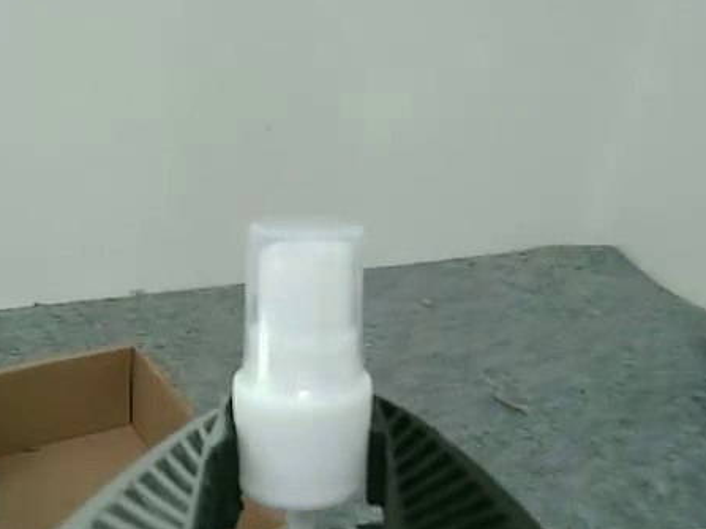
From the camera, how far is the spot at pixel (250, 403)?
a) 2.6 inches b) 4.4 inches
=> b
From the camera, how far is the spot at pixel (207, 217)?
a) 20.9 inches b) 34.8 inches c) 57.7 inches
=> a
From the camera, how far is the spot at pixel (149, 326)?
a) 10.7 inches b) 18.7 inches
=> b
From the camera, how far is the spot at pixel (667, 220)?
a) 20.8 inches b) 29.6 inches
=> b
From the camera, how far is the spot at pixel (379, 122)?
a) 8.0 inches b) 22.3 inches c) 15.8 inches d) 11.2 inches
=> b
